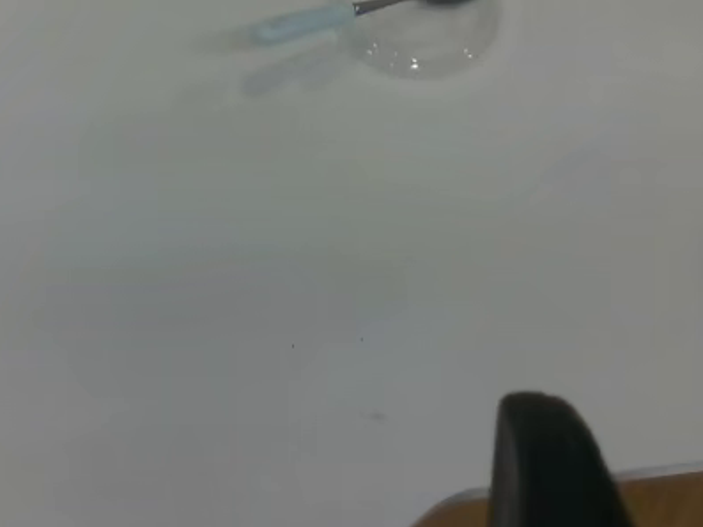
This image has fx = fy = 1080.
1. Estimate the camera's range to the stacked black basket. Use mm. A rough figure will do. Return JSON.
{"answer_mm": null}
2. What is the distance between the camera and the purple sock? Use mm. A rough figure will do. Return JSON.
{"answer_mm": null}
